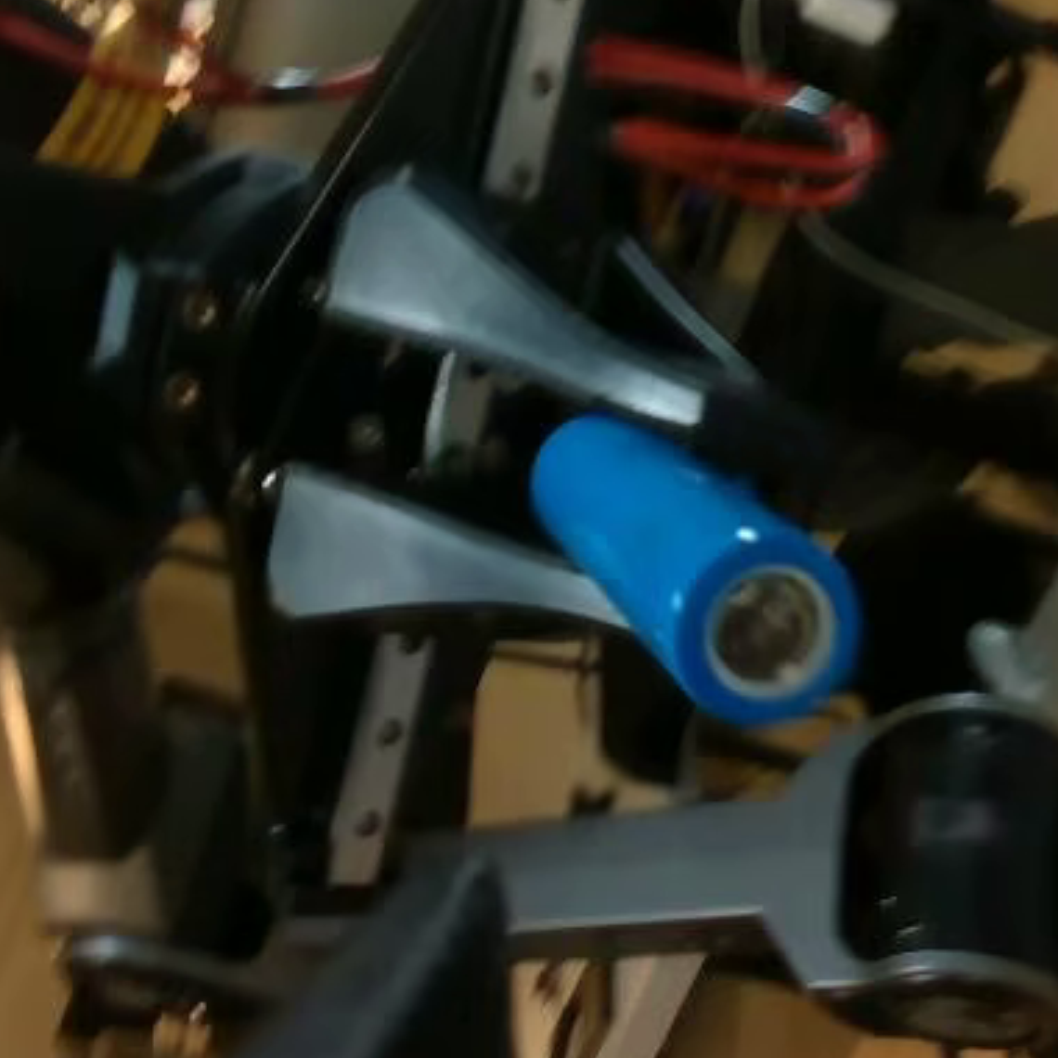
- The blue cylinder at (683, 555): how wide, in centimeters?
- I'd put it at 2 cm.
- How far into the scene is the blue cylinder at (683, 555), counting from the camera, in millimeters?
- The blue cylinder at (683, 555) sits about 173 mm away.
